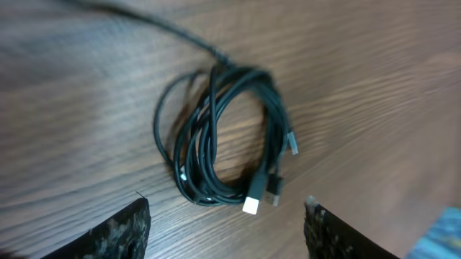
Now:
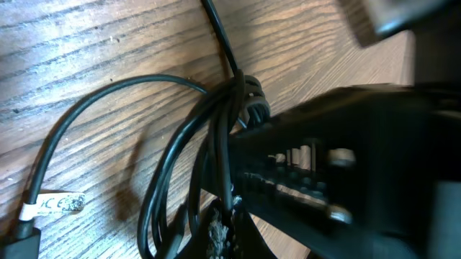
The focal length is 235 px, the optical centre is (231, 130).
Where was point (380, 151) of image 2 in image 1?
out of view
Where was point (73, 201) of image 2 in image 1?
out of view
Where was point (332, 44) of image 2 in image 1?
[323, 138]
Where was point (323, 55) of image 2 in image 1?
[310, 150]
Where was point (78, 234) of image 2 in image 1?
out of view
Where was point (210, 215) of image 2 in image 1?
on the gripper
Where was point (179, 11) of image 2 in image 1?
[135, 135]
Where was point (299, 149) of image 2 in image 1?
moved
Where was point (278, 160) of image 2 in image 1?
moved
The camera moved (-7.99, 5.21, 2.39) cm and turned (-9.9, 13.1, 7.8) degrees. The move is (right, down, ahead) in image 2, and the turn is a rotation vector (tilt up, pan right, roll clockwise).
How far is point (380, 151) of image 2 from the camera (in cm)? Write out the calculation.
In image 1: out of view, so can't triangulate
Depth ~ 7.5 cm
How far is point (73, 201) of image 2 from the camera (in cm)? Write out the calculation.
In image 1: out of view, so can't triangulate
Depth ~ 10.6 cm
